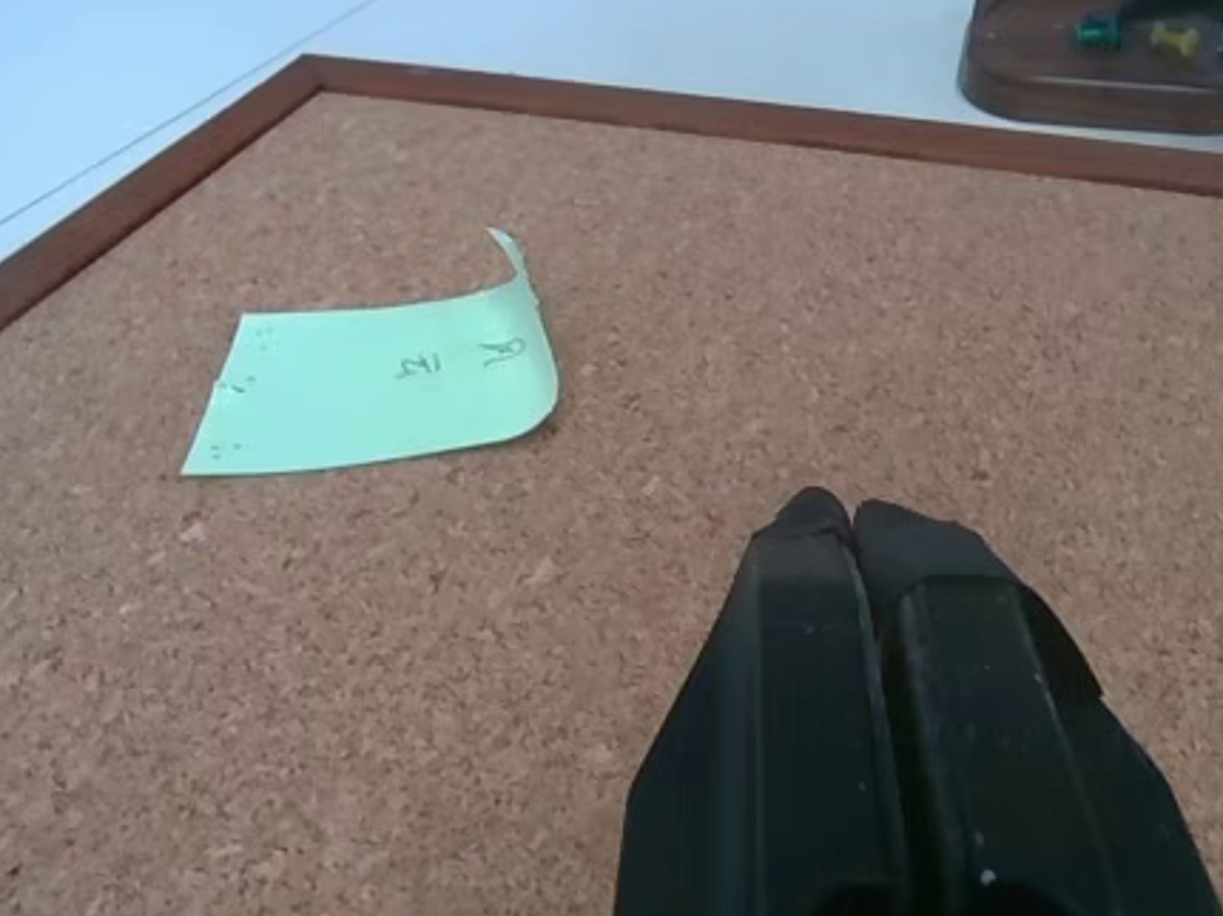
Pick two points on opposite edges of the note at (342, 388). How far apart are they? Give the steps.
Physical span ~ 6.8 cm
Edges: (195, 439), (545, 319)
Span in pixels = sqrt((545 - 195)**2 + (439 - 319)**2) = 370 px
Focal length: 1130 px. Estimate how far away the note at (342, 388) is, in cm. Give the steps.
Depth = focal length * physical span / span in pixels = 1130 * 6.8 / 370 = 20.8 cm
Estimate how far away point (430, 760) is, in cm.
15.2
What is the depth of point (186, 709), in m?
0.159
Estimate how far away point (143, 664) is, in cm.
16.6
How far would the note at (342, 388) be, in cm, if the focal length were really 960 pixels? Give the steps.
Depth = focal length * physical span / span in pixels = 960 * 6.8 / 370 = 17.6 cm
